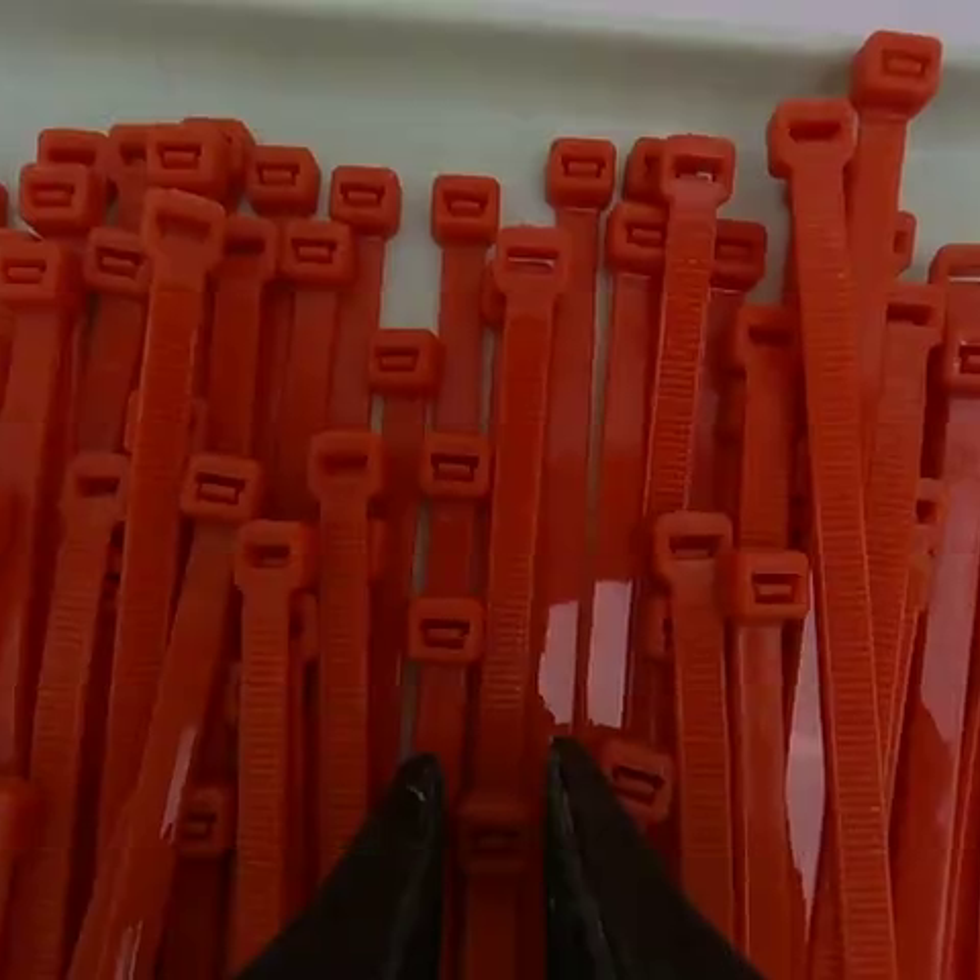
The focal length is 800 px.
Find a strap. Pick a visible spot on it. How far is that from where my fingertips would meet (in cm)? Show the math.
Where the fingertips would meet: at (499, 787), depth: about 9.5 cm
Strap: at (180, 223), depth: about 9.7 cm
Forward = object depth - fingertip depth = 9.7 - 9.5 = 0.2 cm
Right of the fingertips: about -3.9 cm
Down from the fingertips: about -6.8 cm
Distance = sqrt(forward^2 + right^2 + down^2) = sqrt(0.2^2 + (-3.9)^2 + (-6.8)^2) = 7.8 cm
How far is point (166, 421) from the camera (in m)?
0.10
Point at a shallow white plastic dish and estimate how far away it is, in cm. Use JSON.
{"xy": [425, 101], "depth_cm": 11.1}
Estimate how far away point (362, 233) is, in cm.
10.8
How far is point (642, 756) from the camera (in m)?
0.09
